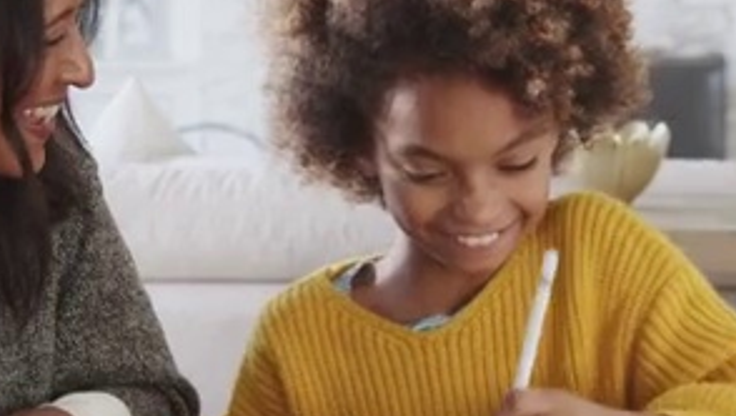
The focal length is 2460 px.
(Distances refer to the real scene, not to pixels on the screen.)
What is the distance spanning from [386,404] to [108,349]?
0.21 m

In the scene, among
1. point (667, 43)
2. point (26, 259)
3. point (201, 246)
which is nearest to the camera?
point (26, 259)

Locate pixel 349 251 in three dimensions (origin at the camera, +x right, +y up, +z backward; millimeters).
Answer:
(-23, -53, -2988)

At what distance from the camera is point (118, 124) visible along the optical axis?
3.78 meters

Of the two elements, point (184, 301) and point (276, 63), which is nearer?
point (276, 63)

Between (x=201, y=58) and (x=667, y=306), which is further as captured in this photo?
(x=201, y=58)

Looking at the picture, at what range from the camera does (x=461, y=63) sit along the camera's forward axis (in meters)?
1.68

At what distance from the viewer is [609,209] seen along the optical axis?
5.83 ft

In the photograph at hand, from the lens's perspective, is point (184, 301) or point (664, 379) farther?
point (184, 301)

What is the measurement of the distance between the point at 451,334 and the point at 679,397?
0.20m

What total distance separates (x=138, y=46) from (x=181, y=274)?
321 centimetres

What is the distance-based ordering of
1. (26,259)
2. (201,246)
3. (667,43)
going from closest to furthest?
1. (26,259)
2. (201,246)
3. (667,43)

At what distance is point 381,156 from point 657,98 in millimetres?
4051

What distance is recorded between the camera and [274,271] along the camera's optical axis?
3.03 metres

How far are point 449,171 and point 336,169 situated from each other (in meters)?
0.16

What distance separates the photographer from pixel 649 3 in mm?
5940

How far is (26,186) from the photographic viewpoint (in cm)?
163

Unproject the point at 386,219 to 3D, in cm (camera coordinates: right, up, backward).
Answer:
(2, -1, -300)

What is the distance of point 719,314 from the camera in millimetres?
1709

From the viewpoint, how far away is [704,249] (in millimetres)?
3041

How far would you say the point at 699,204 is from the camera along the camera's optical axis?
3.41m

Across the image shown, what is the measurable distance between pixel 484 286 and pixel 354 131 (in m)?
0.15

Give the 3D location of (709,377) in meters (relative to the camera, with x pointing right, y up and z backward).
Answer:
(0.23, -0.11, -1.67)
